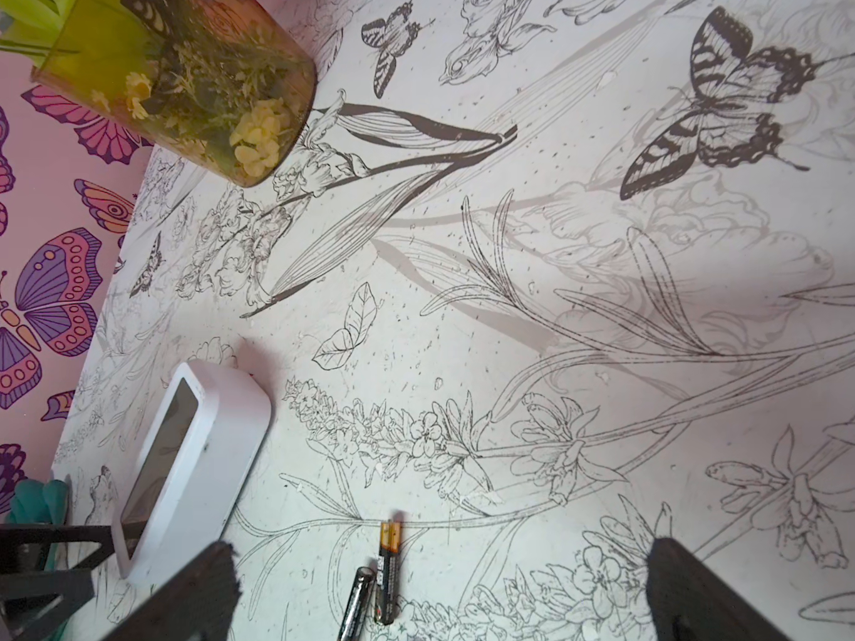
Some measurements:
Please report the distance between the lens and the alarm. Answer in inches. Round it. Leave out the unit. Answer: 11
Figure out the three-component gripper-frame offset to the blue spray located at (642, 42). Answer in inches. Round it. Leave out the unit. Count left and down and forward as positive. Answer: not visible
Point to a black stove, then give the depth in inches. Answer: no black stove in view
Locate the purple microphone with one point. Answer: not found
Please say if the batteries located at (352, 613) is on the left or right of the tool. Answer: left
